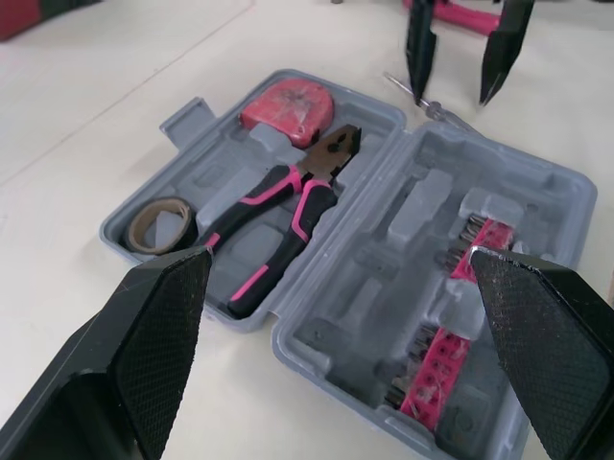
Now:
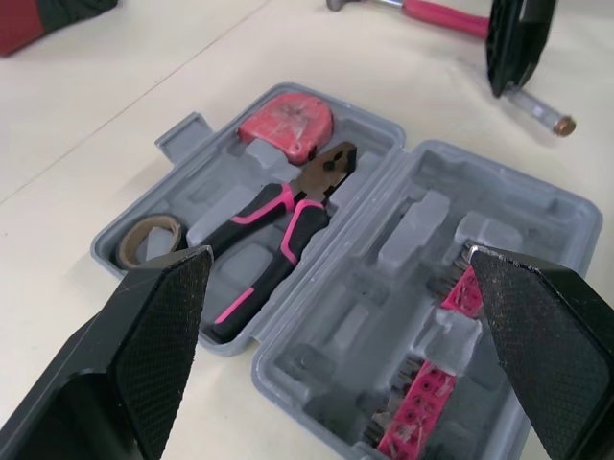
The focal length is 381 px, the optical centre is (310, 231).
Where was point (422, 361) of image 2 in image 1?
[437, 328]
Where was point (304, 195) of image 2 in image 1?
[311, 175]
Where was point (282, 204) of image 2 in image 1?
[290, 185]
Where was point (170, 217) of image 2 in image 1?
[178, 200]
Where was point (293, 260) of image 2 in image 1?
[304, 237]
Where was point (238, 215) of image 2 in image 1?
[247, 196]
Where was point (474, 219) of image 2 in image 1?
[477, 195]
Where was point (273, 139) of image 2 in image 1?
[276, 123]
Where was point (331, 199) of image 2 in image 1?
[338, 180]
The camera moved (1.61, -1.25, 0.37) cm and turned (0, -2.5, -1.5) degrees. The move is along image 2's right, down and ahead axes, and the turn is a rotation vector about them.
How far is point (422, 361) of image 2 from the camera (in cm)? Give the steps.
Same point in image 1: (437, 328)
Lens distortion: small
Corrected for the turn = (437, 328) rotated by (0, 2.5, 1.5) degrees = (453, 333)
Disparity in x = 453 - 422 = 31 px
Pixels from centre = 453 - 310 = 143 px
Depth = (focal length * move right - pixels from centre * move ahead) / disparity = (381 * 1.61 - 143 * 0.37) / 31 = (613.41 - 52.91) / 31 = 560.5 / 31 = 18.1 cm
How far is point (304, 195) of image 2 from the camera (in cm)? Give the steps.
Same point in image 1: (311, 175)
Lens distortion: small
Corrected for the turn = (311, 175) rotated by (0, 2.5, 1.5) degrees = (329, 175)
Disparity in x = 329 - 304 = 25 px
Pixels from centre = 329 - 310 = 19 px
Depth = (focal length * move right - pixels from centre * move ahead) / disparity = (381 * 1.61 - 19 * 0.37) / 25 = (613.41 - 7.03) / 25 = 606.38 / 25 = 24.3 cm
